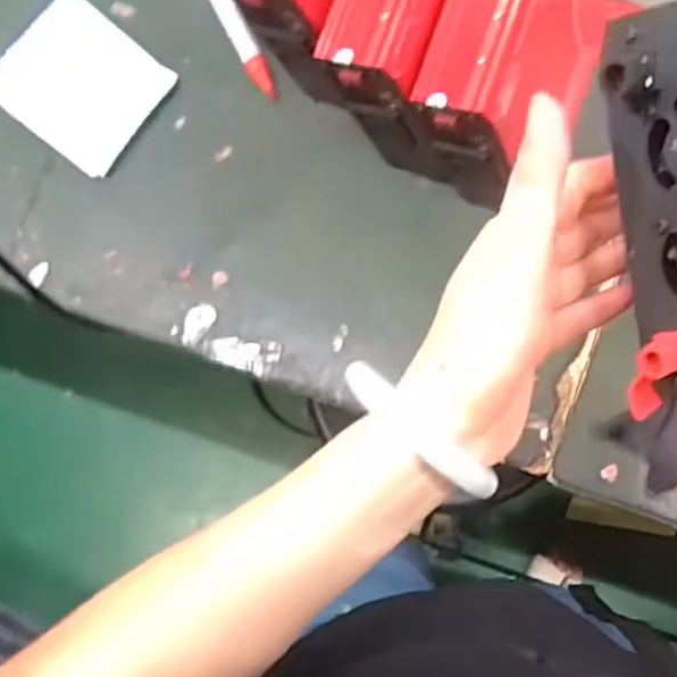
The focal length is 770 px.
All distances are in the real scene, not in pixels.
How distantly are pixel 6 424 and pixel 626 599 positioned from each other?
1.074 m

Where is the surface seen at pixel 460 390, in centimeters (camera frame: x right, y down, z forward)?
(4.5, 2.0, 27.2)

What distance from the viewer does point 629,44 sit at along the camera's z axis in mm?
288

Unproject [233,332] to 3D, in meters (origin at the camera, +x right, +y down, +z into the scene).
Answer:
(-0.080, 0.001, 0.667)

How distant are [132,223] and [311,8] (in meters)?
0.241

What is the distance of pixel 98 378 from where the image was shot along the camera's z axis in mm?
1438

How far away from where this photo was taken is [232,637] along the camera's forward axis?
304 mm

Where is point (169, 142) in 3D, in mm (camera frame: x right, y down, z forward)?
(-128, -151, 702)

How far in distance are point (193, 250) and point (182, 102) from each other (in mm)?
120

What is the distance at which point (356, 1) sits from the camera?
54.3 cm

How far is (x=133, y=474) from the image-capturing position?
4.885ft

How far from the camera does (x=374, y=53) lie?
0.526 metres

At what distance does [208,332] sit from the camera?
66.2 cm

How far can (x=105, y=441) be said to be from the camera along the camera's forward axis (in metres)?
1.450

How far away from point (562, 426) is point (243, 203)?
321mm

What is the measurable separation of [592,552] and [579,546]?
0.079 feet

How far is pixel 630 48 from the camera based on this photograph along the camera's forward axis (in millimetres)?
288
